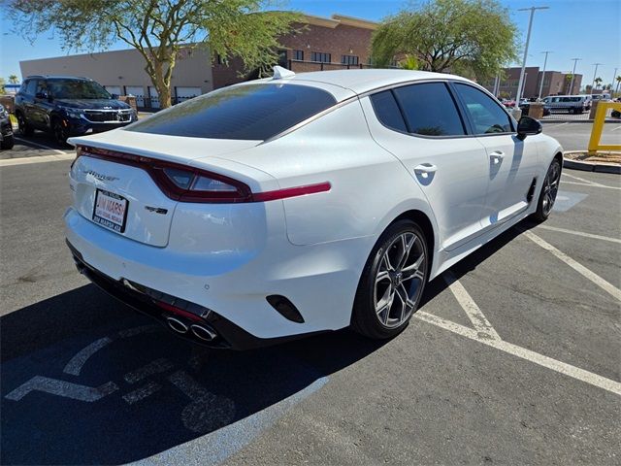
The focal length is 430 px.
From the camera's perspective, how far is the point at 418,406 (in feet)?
7.38

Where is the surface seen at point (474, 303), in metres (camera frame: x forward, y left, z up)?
(3.34, -1.29, -0.55)

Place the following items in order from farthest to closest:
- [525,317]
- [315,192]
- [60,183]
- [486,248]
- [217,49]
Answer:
[217,49]
[60,183]
[486,248]
[525,317]
[315,192]

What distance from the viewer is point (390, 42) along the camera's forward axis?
1300 inches

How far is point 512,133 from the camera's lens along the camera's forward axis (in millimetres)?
4086

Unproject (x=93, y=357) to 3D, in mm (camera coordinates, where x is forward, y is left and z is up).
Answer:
(2584, 1316, -757)

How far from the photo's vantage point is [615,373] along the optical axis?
2533mm

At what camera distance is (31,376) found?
7.95 feet

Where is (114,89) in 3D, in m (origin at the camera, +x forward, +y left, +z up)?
(56.69, 26.16, 19.05)

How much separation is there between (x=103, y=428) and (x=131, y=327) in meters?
0.94

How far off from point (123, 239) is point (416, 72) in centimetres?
246

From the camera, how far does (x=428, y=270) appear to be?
3029 millimetres

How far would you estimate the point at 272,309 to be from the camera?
6.73 ft

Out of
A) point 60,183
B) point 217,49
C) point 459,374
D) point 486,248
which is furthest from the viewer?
point 217,49

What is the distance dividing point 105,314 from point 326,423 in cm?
187

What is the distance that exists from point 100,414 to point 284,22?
20109 mm

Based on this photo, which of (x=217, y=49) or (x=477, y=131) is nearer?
(x=477, y=131)

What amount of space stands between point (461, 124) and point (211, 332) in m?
2.55

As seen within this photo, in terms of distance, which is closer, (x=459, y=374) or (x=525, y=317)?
(x=459, y=374)

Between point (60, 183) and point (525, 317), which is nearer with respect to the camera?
point (525, 317)

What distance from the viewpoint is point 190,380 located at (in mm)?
2416

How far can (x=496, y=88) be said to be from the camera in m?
45.2

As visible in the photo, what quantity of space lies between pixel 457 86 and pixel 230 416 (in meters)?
3.02
